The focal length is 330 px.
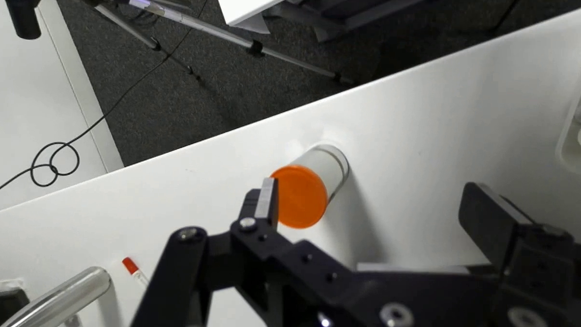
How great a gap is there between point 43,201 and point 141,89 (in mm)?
1110

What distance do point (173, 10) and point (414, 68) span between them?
0.592 metres

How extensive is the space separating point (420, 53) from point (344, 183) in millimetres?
941

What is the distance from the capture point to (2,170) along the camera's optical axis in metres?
1.439

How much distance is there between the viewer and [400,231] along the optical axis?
481mm

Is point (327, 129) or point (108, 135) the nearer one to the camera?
point (327, 129)

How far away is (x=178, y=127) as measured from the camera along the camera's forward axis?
5.705ft

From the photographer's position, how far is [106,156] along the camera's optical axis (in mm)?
1889

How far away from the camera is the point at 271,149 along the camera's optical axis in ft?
1.740

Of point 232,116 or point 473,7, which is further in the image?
point 232,116

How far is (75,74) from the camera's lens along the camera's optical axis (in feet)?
6.005

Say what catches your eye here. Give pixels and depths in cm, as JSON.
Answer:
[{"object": "orange lid", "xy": [299, 198], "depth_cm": 38.2}]

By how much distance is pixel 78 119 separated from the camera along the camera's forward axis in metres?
1.792

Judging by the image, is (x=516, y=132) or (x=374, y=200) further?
(x=374, y=200)

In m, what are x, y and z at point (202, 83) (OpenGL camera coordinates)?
(-0.429, 0.389, -1.618)

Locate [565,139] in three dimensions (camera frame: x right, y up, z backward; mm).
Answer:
(318, 28, -381)

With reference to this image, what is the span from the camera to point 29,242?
33.98 inches

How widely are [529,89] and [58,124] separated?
196.6 centimetres
